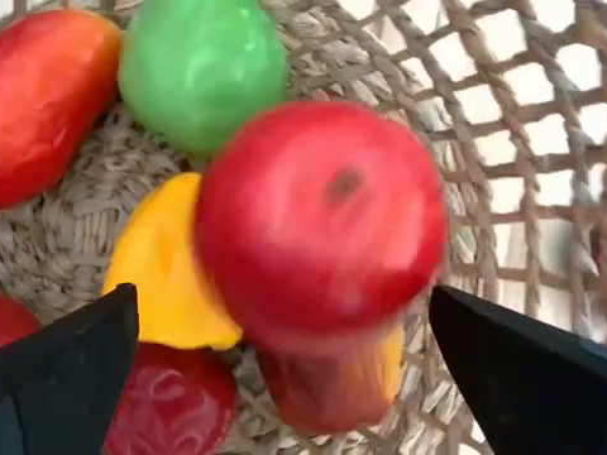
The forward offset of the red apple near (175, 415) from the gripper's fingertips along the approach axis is 0.044 m.
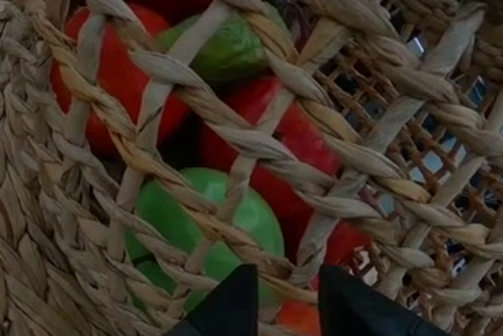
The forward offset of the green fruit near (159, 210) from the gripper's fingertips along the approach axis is 0.038 m.
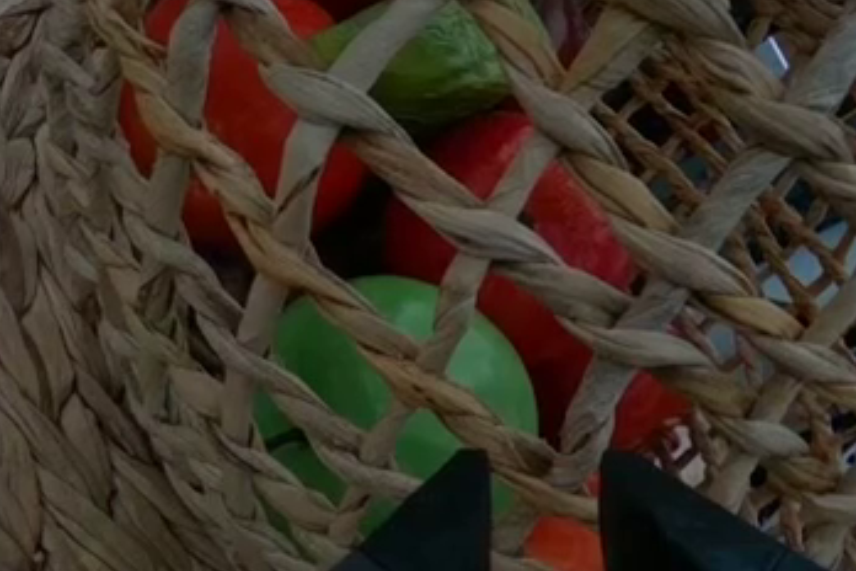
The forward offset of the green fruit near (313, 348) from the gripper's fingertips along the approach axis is 0.043 m.
